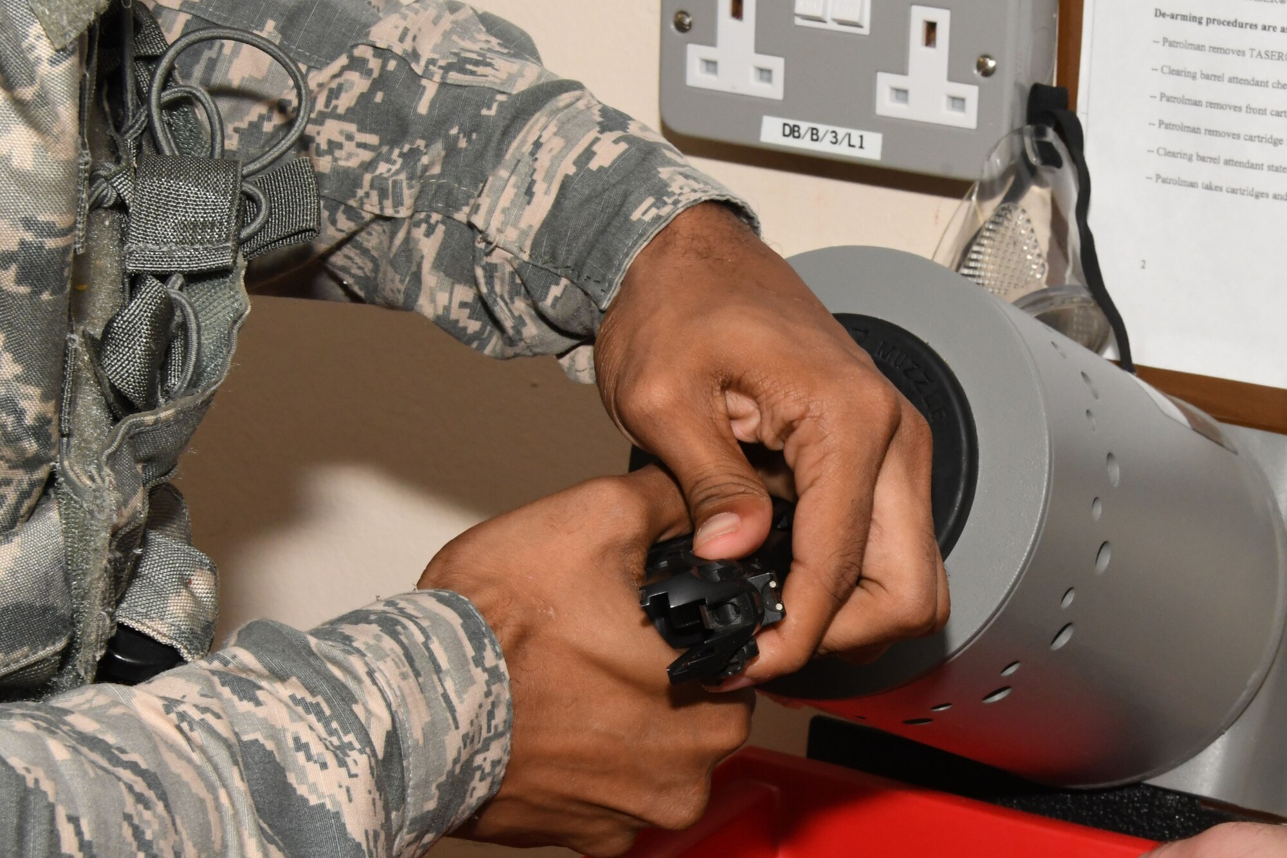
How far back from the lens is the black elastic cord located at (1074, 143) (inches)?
Roughly 26.6 in.
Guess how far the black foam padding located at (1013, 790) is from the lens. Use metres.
0.670 m or so.
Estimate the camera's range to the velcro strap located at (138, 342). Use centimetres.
Estimated at 51.0 cm.
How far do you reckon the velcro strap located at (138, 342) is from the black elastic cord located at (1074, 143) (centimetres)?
35.2 cm
